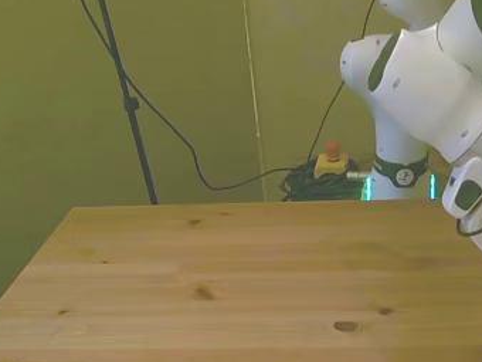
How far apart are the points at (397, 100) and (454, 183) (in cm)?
11.4
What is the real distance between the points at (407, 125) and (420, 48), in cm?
7.7
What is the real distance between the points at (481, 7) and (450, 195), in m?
0.191
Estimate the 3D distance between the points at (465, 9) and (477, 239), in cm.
23.6
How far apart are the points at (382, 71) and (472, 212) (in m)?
0.176
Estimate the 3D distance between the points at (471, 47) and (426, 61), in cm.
5.5
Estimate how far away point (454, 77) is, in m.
0.563
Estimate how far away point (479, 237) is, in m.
0.612
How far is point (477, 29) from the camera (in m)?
0.558
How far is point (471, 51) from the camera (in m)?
0.579
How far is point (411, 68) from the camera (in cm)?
55.9
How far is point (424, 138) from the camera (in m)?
0.592
